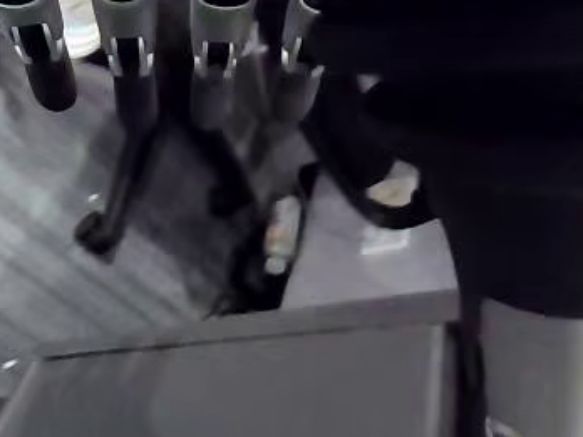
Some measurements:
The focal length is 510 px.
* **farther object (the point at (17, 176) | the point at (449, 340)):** point at (17, 176)
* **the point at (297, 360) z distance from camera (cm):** 23.0
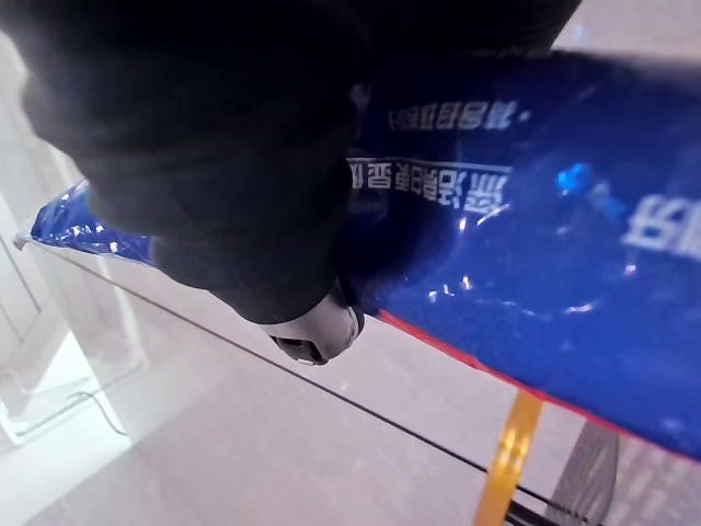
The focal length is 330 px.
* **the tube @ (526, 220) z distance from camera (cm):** 6.4
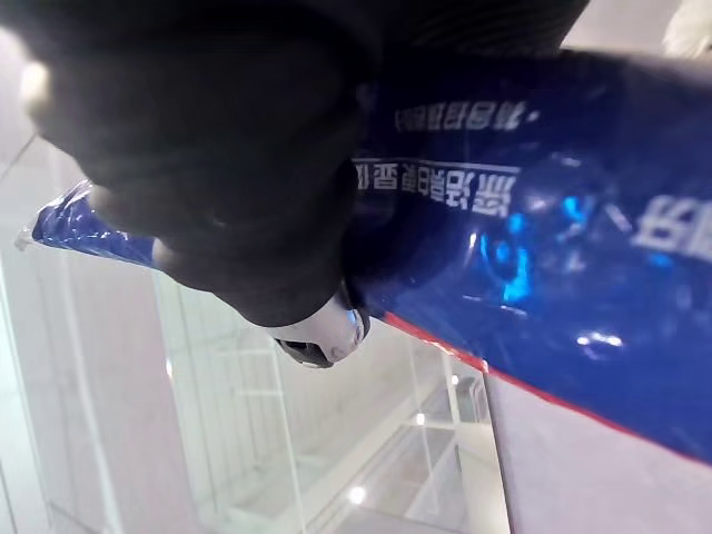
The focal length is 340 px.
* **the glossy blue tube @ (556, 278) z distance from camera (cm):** 6.3
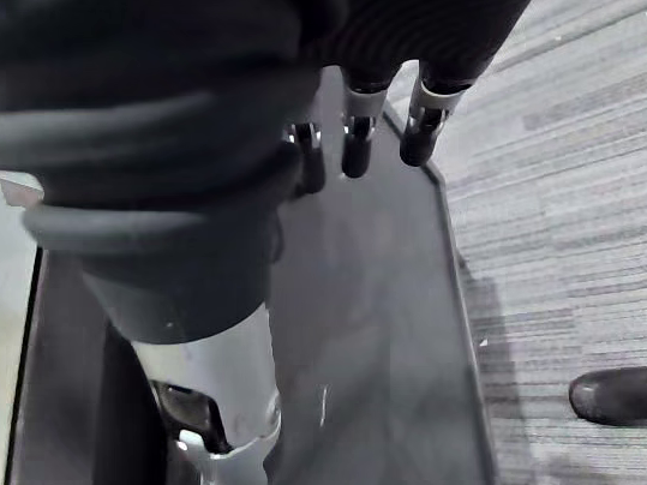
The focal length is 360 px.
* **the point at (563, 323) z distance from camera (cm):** 55.6
